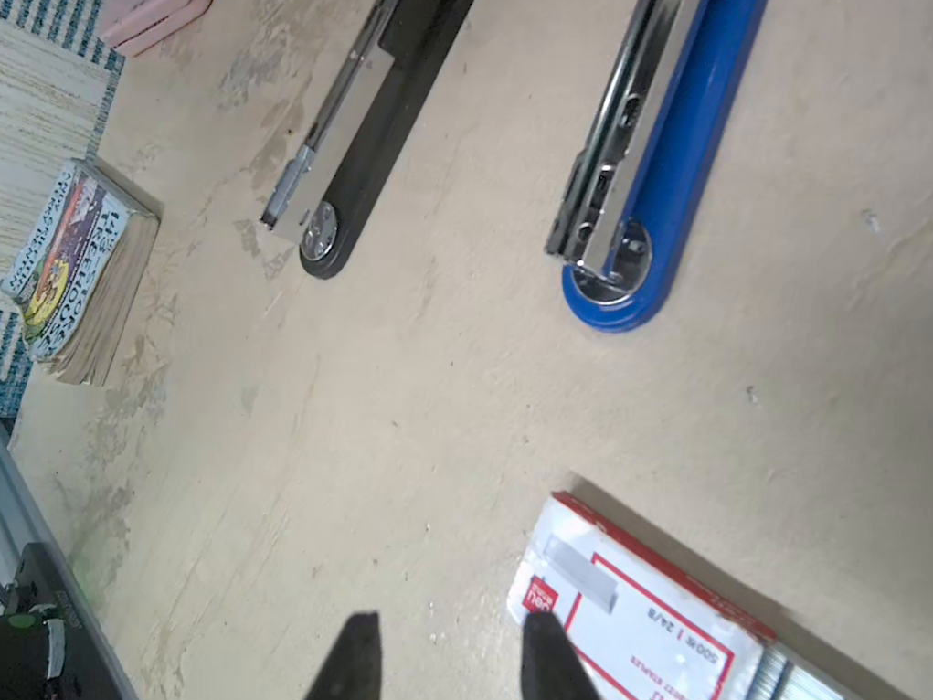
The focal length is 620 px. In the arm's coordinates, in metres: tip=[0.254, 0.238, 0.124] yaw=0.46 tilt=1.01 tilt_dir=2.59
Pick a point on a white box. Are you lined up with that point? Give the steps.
White box: at (671, 647)
Where the gripper would land if lowered straight down: (682, 601)
Gap right in the picture ≈ -0.005 m
Gap up in the picture ≈ -0.011 m
Picture right, in the arm's axes = (cos(yaw), sin(yaw)) = (cos(0.46), sin(0.46)) = (0.896, 0.444)
Picture up, in the arm's axes = (-sin(yaw), cos(yaw)) = (-0.444, 0.896)
Move = gap right × picture right + gap up × picture up = -0.005 × (0.896, 0.444) + (-0.011) × (-0.444, 0.896) = (0.000, -0.012) m
New position = tip + move = (0.254, 0.238) + (0.000, -0.012) = (0.254, 0.226) m
Distance to move = √(0.000² + (-0.012)²) = 0.012 m
Lined up (within 0.02 m)? 0.012 < 0.02, so yes
